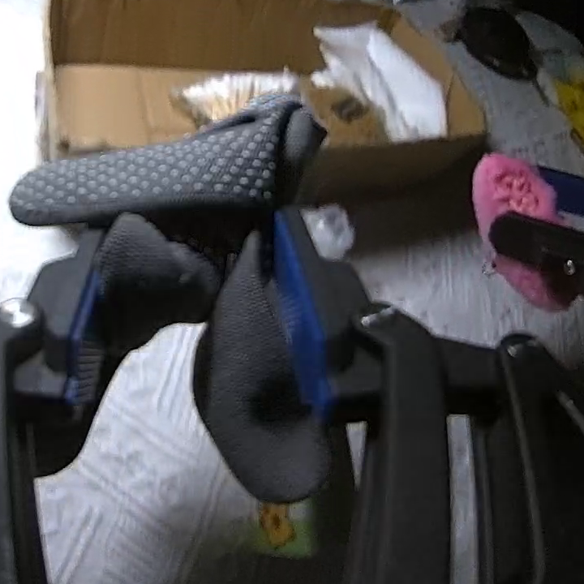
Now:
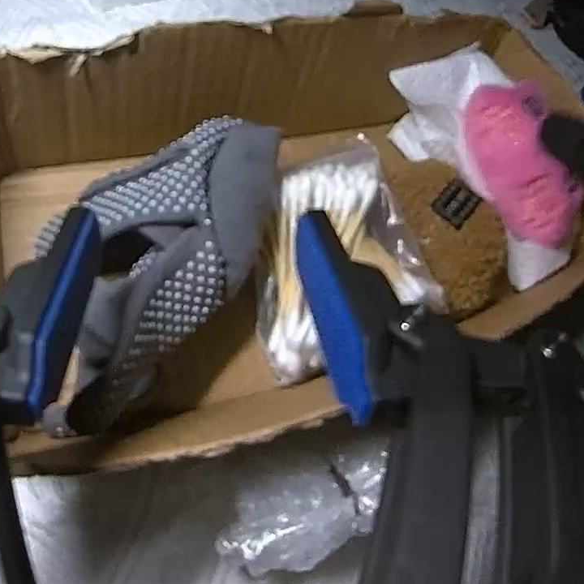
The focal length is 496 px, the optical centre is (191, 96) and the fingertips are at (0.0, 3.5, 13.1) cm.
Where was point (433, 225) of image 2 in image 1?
[331, 118]
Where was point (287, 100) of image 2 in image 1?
[241, 38]
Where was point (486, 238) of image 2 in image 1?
[367, 128]
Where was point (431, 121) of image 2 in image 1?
[337, 62]
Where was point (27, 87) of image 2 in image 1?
[88, 2]
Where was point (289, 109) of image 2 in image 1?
[241, 44]
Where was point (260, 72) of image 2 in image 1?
[225, 15]
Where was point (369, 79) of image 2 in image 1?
[295, 30]
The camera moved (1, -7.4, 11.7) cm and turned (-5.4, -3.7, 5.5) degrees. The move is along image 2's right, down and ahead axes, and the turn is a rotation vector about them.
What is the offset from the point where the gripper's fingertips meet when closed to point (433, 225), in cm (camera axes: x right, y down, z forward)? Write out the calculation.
Match in image 1: (331, 118)
Lens distortion: too large to triangulate
Depth by eye ≈ 16.8 cm
Right of the camera ≈ 9.2 cm
Down from the camera ≈ 4.9 cm
From the fingertips = (right, down, depth) − fingertips = (9.2, 4.9, 16.8) − (0.0, 3.5, 13.1) = (9.2, 1.4, 3.7) cm
Between the fingers? no
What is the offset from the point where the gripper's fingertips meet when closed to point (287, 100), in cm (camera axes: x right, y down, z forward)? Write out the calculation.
Match in image 1: (241, 38)
Lens distortion: small
Without the rotation = (241, 38) rotated by (5.4, 3.7, -5.5) degrees = (266, -17)
Disparity in y = -17 − 100 = -117 px
Pixels from centre = -17 − 96 = -113 px
Depth = (focal length × move down − pixels from centre × move ahead) ÷ disparity = (496 × (-7.4) − (-113) × 11.7) ÷ (-117) = (-3670.4 − (-1322.1)) ÷ (-117) = -2348.3 ÷ (-117) = 20.1 cm
Right of the camera = (x − centre x) × depth ÷ focal length = (287 − 191) × 20.1 ÷ 496 = 3.9 cm
Down from the camera = (y − centre y) × depth ÷ focal length = (100 − 96) × 20.1 ÷ 496 = 0.2 cm
From the fingertips = (right, down, depth) − fingertips = (3.9, 0.2, 20.1) − (0.0, 3.5, 13.1) = (3.9, -3.3, 7.0) cm
Between the fingers? no
